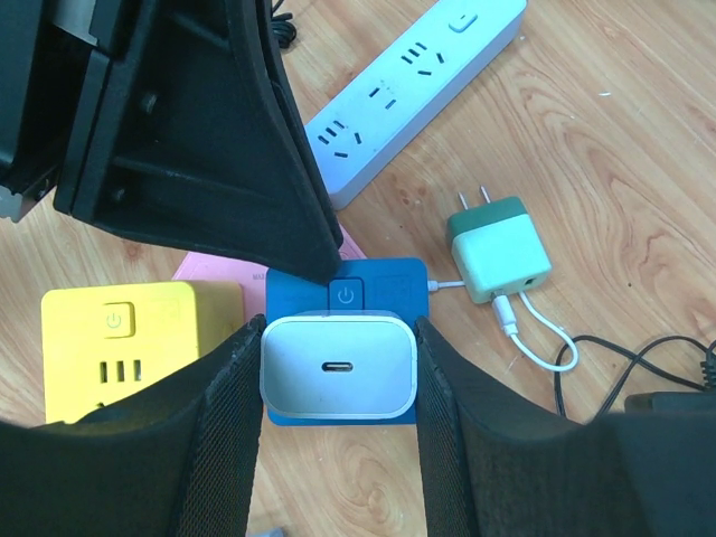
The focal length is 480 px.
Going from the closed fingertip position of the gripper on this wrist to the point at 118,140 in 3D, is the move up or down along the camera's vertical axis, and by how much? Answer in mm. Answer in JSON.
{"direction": "up", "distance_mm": 49}

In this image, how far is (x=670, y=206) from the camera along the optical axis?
0.877 feet

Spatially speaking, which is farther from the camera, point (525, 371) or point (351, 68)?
point (351, 68)

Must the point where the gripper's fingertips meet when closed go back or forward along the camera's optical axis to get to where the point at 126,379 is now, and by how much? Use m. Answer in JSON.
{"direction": "forward", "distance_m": 0.026}

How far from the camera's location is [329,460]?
0.246m

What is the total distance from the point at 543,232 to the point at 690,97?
128 millimetres

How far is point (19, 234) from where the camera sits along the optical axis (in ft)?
0.994

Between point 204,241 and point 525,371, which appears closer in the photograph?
point 204,241

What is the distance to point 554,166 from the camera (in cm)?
28.1

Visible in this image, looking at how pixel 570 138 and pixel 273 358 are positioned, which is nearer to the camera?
pixel 273 358

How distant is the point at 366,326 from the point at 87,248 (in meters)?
0.237

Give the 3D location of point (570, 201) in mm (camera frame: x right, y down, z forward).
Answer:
(122, -38, 274)

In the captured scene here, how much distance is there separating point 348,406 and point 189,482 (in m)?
0.057

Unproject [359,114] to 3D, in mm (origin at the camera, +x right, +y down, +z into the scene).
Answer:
(1, -87, 272)

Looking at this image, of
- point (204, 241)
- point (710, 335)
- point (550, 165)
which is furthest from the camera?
point (550, 165)

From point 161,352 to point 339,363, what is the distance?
0.080 m

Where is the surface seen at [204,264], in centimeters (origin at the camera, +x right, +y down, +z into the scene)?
(-7.6, -0.2, 23.9)

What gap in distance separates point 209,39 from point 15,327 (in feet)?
0.855

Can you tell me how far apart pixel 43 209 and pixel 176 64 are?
25.0cm

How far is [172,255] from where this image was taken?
28.8cm

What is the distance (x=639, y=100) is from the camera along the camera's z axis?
28.8 centimetres

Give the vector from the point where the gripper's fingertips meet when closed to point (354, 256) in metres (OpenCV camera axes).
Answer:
(0.003, -0.025, 0.093)

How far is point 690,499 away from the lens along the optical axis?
3.1 cm

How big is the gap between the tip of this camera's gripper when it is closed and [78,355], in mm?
102

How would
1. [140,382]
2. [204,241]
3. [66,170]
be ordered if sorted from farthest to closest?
[140,382], [204,241], [66,170]

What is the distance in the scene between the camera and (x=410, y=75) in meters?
0.276

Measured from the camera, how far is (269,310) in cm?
17.3
